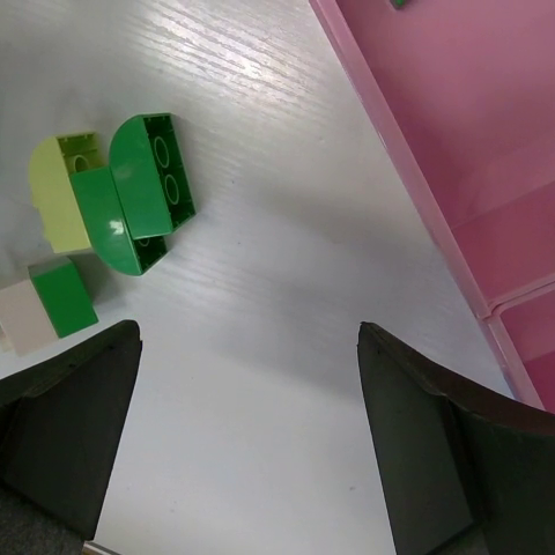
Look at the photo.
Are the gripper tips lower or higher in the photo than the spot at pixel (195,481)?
higher

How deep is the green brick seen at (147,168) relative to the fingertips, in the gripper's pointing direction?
about 6.4 centimetres

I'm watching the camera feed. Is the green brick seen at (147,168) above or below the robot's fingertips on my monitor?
above

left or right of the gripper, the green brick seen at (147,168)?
left

